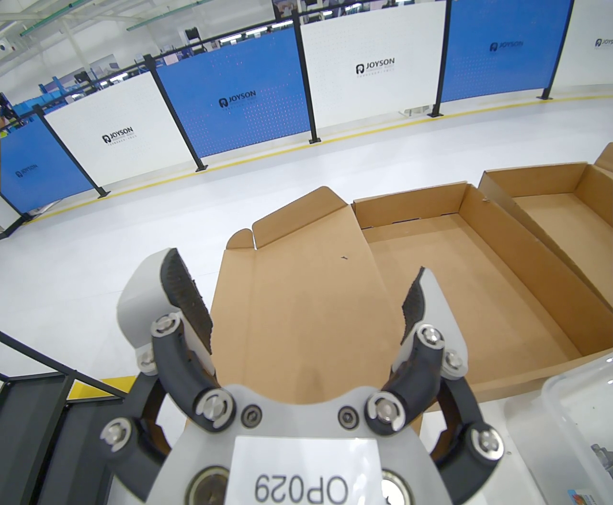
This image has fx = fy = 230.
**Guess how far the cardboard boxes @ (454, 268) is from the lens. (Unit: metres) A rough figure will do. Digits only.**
0.3

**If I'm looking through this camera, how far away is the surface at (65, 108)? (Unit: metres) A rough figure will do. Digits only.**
2.1

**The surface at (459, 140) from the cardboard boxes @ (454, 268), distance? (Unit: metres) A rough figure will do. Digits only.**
2.4

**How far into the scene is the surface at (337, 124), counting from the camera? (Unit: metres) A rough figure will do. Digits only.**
2.6

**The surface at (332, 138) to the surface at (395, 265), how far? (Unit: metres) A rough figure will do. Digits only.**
2.6

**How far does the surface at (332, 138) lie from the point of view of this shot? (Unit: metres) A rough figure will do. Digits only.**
2.6

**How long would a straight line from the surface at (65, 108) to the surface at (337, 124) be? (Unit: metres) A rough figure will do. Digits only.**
2.8

